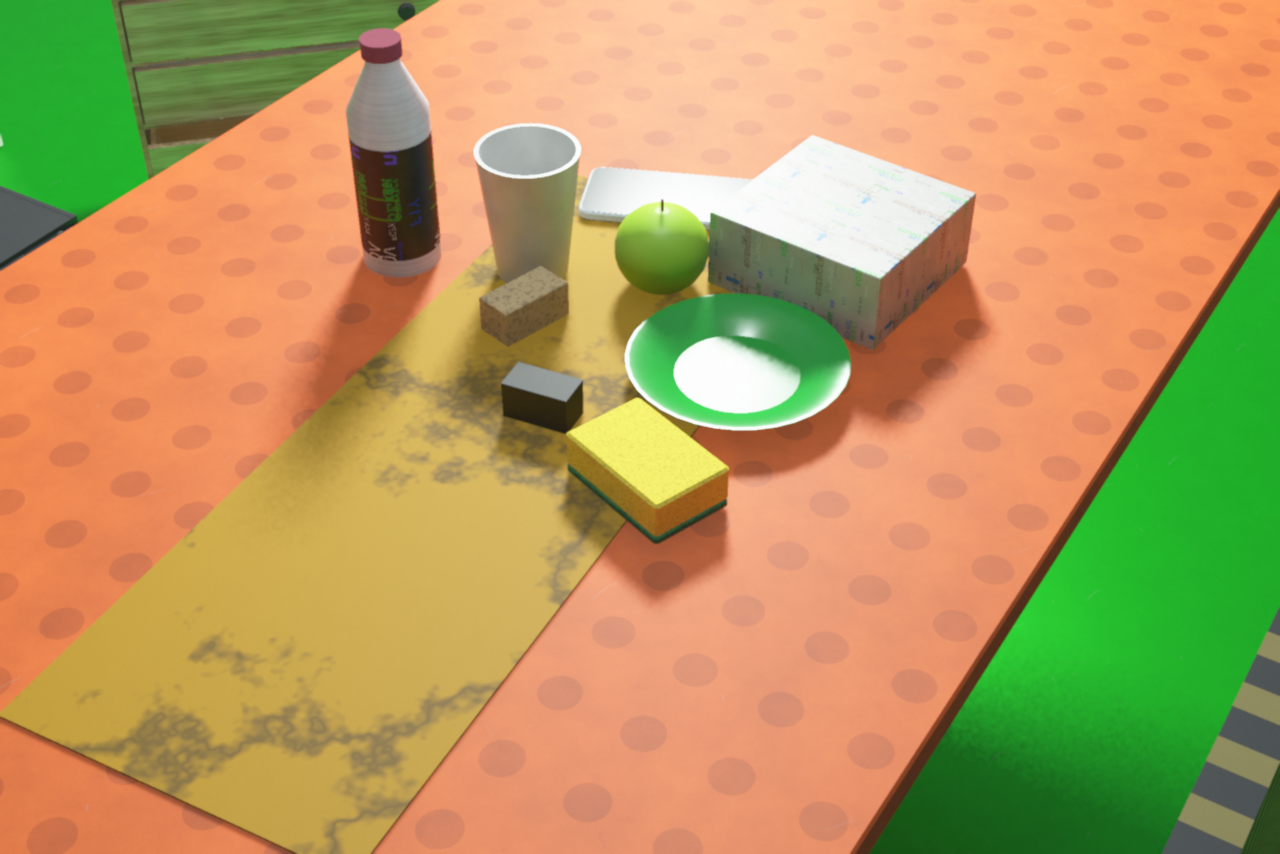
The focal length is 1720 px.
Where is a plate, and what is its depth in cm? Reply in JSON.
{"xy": [738, 361], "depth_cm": 123.3}
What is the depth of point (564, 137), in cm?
128.5
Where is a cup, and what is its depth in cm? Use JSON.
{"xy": [529, 202], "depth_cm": 125.0}
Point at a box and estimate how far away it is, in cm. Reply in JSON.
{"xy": [524, 306], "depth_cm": 124.3}
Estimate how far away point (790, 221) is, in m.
1.266
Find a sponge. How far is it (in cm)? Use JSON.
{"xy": [647, 470], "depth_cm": 109.6}
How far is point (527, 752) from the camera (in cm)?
96.3
